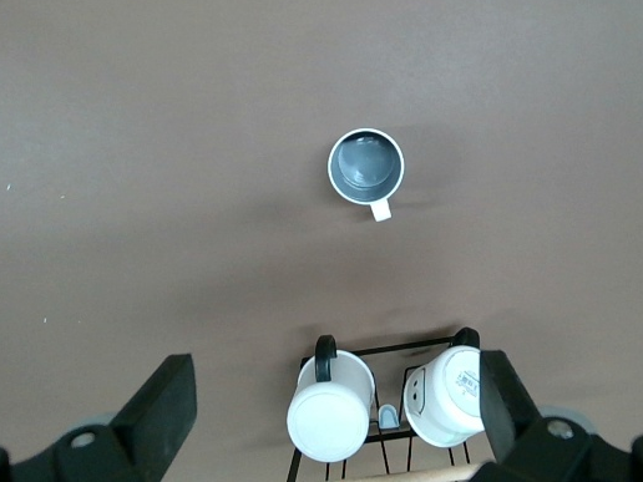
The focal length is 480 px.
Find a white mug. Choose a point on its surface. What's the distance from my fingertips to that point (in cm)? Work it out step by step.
Where the fingertips would meet: at (337, 360), depth ≈ 16.4 cm
White mug: at (329, 410), depth ≈ 51.2 cm
Forward = object depth − fingertip depth = 51.2 − 16.4 = 34.8 cm
Right of the fingertips ≈ -3.2 cm
Down from the fingertips ≈ 18.1 cm
Distance = √(forward² + right² + down²) = √(34.8² + (-3.2)² + 18.1²) = 39.4 cm
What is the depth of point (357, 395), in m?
0.53
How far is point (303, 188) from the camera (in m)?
0.63
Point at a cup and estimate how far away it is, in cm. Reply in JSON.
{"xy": [364, 163], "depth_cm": 61.1}
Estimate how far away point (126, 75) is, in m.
0.61
